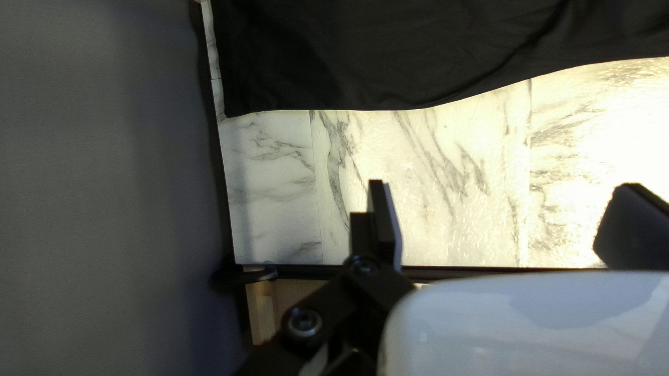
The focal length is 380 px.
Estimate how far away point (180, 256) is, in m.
0.560
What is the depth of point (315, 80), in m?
0.553
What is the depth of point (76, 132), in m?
0.403
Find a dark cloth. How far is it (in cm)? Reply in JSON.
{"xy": [338, 54], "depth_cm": 54.0}
